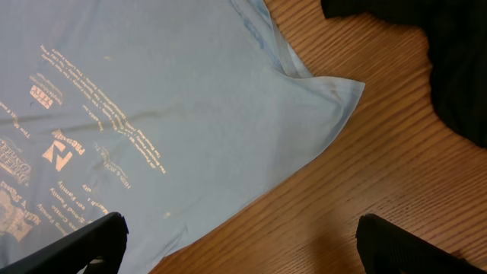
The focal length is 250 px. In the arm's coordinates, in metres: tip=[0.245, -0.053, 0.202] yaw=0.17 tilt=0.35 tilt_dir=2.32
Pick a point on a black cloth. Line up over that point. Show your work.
Black cloth: pixel (450, 19)
Where the gripper would land: (276, 140)
Offset right in the image: about 0.160 m
Offset up in the image: about 0.123 m
Image right, in the arm's axes = (cos(yaw), sin(yaw)) = (cos(0.17), sin(0.17)) = (0.986, 0.169)
Image up, in the arm's axes = (-sin(yaw), cos(yaw)) = (-0.169, 0.986)
Move = offset right * image right + offset up * image up = 0.160 * (0.986, 0.169) + 0.123 * (-0.169, 0.986) = (0.137, 0.148) m
New position = tip + move = (0.245, -0.053) + (0.137, 0.148) = (0.382, 0.095) m
Length of the move = sqrt(0.137^2 + 0.148^2) = 0.202 m
Lined up already (within 0.02 m)? 0.202 >= 0.02, so no
